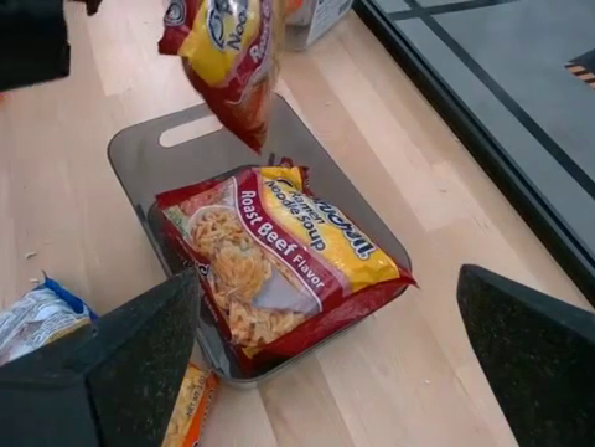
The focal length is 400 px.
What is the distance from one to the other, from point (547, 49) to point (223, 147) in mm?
2342

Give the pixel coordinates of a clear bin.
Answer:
(144,143)

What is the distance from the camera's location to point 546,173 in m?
1.601

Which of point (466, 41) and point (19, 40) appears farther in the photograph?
point (466, 41)

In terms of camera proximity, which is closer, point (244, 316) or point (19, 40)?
point (19, 40)

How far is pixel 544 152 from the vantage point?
166.5 cm

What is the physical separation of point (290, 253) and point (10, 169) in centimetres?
28.3

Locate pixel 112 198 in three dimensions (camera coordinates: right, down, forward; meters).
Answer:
(-0.161, -0.022, 0.346)

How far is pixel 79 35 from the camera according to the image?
0.453 meters

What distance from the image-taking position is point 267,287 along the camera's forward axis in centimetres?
22.2

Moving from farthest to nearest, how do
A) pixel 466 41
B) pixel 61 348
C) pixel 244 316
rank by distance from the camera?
pixel 466 41, pixel 244 316, pixel 61 348

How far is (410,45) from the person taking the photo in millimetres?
484

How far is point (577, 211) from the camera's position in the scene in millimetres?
1515

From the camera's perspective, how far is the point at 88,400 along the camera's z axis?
0.057m

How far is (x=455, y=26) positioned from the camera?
2.094 m

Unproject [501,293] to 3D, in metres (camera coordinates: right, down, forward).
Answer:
(0.045, 0.015, 0.089)

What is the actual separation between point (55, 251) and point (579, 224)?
169.9 centimetres
